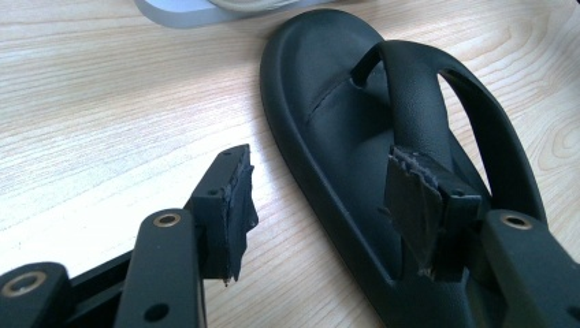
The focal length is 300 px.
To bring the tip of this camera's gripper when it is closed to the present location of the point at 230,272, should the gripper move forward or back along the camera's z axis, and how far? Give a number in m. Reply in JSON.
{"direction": "back", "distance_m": 0.031}

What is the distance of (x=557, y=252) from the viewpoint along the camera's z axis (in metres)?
0.058

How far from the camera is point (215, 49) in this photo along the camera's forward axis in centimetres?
18.3

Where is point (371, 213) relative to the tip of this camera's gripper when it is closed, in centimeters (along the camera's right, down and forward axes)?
(3.1, 2.3, 4.0)

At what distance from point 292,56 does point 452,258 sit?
14.1 cm

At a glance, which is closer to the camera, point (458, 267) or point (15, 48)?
point (458, 267)

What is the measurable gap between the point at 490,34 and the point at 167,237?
14.23 inches

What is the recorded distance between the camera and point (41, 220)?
4.89 inches

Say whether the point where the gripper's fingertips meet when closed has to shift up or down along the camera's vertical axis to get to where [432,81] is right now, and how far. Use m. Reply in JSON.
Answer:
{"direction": "up", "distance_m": 0.043}

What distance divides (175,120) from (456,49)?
0.254 m

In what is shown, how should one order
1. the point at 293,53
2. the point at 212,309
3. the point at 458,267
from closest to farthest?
1. the point at 458,267
2. the point at 212,309
3. the point at 293,53

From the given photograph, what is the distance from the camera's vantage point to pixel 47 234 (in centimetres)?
12.3

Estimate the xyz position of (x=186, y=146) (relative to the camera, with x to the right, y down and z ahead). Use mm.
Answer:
(-54, -9, 156)

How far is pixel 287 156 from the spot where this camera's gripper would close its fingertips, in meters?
0.055

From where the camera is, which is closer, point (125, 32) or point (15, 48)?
point (15, 48)

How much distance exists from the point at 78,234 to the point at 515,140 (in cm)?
22.0

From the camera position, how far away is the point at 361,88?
190 millimetres

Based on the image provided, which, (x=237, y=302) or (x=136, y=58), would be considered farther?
(x=136, y=58)

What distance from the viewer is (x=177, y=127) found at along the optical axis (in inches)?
6.22

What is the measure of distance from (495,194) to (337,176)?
0.320 feet

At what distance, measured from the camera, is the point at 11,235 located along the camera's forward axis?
11.9cm

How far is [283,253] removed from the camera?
0.153 m

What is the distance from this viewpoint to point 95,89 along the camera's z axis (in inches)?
5.94

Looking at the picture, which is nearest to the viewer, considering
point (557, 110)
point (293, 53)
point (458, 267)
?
point (458, 267)

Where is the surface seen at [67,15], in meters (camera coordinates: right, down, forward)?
(-0.121, -0.081, 0.160)

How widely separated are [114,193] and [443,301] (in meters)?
0.145

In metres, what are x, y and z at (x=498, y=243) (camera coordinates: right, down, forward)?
(0.043, 0.017, 0.061)
